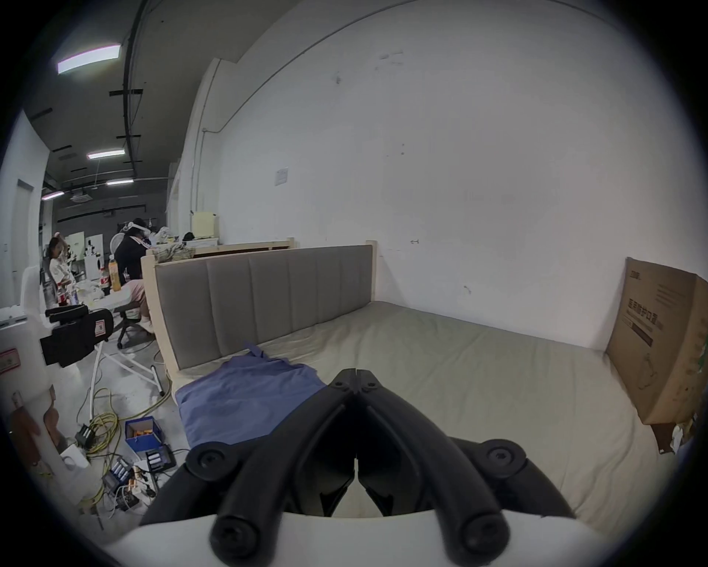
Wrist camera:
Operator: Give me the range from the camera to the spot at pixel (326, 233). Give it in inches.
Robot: 62.8 inches
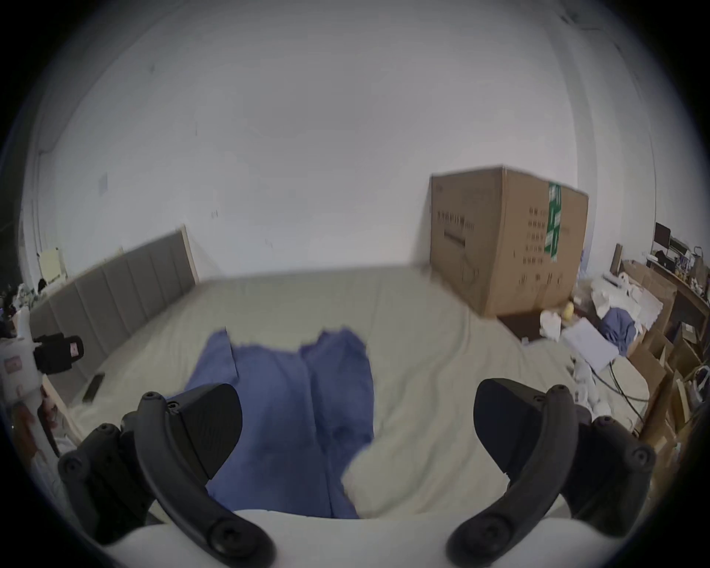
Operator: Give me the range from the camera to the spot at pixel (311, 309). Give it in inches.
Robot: 30.2 inches
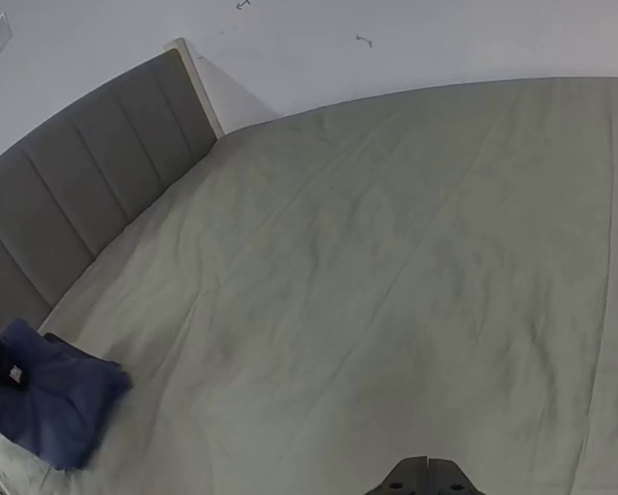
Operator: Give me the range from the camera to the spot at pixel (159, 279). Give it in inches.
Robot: 25.6 inches
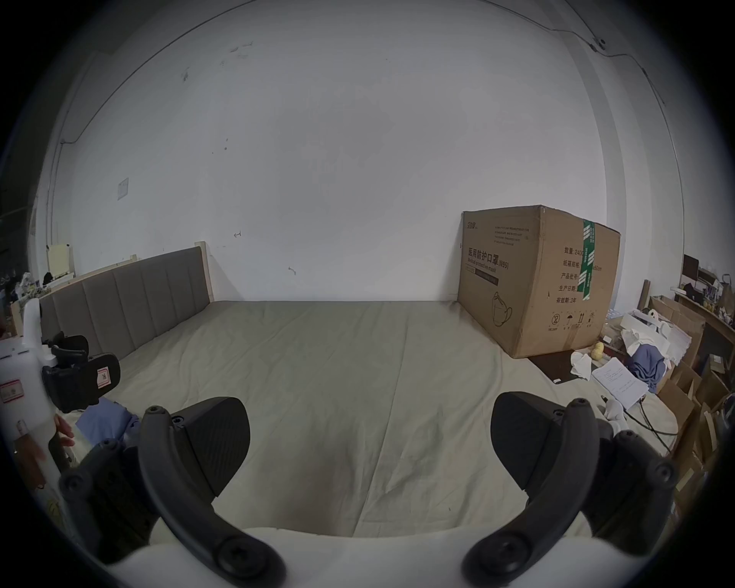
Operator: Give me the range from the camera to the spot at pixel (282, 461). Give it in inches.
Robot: 11.9 inches
